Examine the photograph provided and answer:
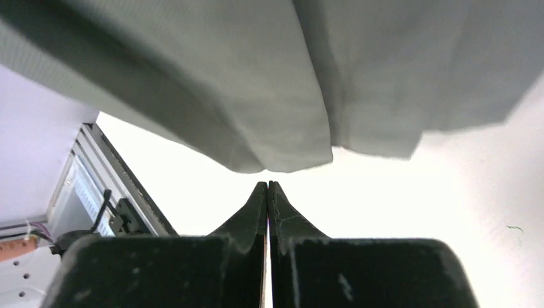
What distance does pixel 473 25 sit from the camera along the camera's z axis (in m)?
0.208

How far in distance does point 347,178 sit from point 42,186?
27.10 inches

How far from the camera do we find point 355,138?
28.3 centimetres

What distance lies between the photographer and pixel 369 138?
27.8cm

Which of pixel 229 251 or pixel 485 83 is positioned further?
pixel 485 83

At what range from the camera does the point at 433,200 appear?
0.863ft

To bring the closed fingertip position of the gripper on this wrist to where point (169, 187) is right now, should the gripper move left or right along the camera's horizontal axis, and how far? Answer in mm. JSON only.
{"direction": "left", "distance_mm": 163}

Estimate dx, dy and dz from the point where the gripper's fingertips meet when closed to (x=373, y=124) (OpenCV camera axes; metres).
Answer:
(0.101, -0.046, 0.118)

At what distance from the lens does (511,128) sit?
0.235 metres

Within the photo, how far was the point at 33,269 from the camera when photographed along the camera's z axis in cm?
34.3

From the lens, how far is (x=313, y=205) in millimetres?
325

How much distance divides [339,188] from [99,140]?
503mm

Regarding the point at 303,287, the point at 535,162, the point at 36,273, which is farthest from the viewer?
the point at 36,273

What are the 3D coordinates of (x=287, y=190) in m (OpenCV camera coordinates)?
(0.020, 0.044, 0.342)

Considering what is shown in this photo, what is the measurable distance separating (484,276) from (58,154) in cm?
75.7

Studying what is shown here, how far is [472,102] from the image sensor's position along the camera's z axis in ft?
0.788

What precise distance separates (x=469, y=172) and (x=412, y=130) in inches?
2.42

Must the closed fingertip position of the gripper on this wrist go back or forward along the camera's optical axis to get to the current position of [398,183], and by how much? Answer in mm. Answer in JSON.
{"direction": "forward", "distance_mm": 129}

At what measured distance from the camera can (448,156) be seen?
0.257 m

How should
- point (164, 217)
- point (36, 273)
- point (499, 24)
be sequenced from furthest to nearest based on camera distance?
point (164, 217)
point (36, 273)
point (499, 24)

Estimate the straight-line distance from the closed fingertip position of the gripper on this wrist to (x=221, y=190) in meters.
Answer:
0.258

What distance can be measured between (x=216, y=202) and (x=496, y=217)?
0.319 metres

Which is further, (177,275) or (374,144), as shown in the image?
(374,144)

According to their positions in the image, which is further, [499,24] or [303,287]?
[499,24]

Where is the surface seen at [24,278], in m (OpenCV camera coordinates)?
(-0.299, 0.150, 0.334)

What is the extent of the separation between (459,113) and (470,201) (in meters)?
0.080

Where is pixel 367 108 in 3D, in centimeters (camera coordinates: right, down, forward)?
(9.0, -4.3, 25.6)
